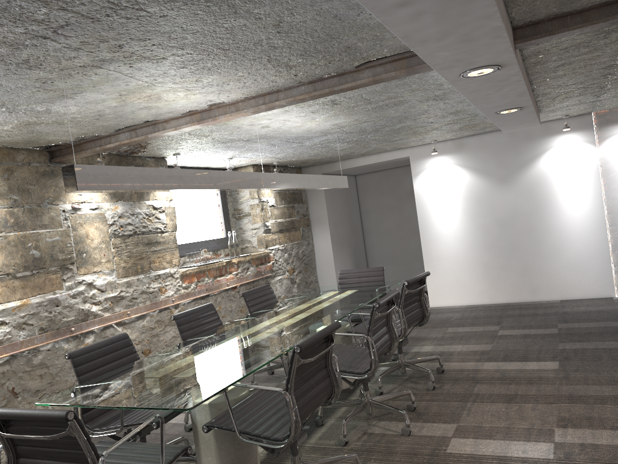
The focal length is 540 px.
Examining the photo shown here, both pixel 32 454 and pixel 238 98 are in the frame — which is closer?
pixel 32 454

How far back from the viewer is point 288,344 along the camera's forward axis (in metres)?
2.96

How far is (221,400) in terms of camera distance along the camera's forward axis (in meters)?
2.83

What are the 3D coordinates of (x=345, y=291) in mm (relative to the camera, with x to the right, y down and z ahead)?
(321, 523, 4710)

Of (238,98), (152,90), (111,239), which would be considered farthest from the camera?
(111,239)

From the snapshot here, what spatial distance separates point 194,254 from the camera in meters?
5.45

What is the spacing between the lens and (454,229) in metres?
6.94

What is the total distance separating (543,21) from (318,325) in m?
2.06

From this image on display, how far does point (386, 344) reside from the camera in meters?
3.50

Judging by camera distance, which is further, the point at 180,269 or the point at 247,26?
the point at 180,269

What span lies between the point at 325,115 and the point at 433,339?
8.73 ft

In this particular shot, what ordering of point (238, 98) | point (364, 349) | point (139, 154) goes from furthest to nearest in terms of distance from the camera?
point (139, 154)
point (364, 349)
point (238, 98)

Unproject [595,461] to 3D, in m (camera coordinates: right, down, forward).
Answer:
(1.41, 1.13, 2.64)

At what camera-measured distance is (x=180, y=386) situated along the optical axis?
2.42 metres

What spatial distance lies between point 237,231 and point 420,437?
4051 mm

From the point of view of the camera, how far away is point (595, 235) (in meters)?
6.25

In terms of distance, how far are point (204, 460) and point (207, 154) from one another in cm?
313

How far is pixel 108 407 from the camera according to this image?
2.27 meters

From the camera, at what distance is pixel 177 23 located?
6.43 ft

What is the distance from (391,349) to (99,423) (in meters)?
1.87

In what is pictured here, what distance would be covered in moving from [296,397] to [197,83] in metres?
1.64

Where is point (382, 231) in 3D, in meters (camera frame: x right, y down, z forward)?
(1.20, -0.01, 8.78)

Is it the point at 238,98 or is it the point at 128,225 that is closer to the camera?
the point at 238,98
